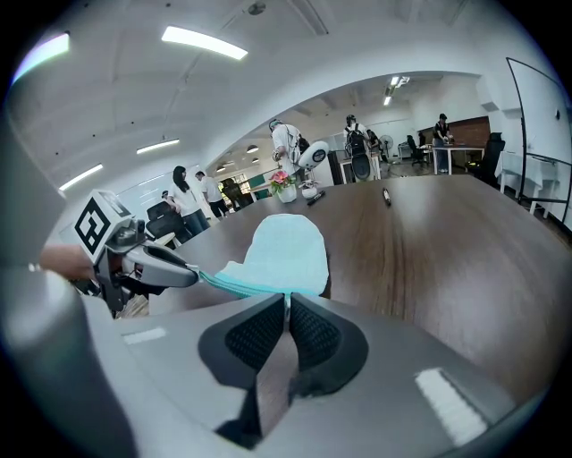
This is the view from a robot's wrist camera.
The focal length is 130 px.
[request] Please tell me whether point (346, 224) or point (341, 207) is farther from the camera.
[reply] point (341, 207)
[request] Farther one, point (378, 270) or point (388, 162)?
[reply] Point (388, 162) is further away.
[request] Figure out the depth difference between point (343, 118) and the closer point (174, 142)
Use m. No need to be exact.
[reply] Looks like 1.0 m.
